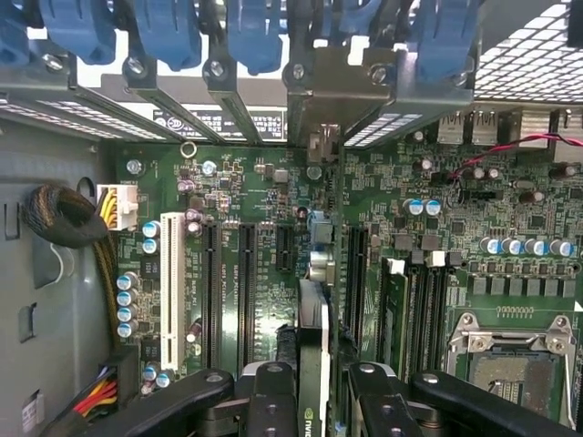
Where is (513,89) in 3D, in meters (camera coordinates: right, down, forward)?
(0.092, -0.055, 0.147)

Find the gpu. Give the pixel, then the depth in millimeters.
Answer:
[316,363], 128 millimeters

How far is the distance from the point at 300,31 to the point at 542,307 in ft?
0.70

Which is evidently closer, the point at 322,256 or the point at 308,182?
the point at 322,256

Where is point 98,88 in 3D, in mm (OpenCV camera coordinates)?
(-53, -37, 98)

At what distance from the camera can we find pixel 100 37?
7.9 cm

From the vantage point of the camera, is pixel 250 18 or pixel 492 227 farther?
pixel 492 227

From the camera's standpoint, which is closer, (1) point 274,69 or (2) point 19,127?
(1) point 274,69

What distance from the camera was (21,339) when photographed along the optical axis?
0.466ft

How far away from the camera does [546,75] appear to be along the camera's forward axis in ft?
0.42

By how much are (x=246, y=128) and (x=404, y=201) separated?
0.333ft

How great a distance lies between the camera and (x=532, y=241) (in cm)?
19.8

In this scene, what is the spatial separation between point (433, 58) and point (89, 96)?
0.09 metres

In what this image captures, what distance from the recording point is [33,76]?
0.292 ft

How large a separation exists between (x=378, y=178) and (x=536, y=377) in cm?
15.2

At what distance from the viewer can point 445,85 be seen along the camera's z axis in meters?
0.09

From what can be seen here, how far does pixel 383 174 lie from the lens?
0.20 meters

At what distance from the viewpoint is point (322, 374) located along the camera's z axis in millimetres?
127

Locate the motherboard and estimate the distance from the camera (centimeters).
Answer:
(264,196), 20.1 centimeters
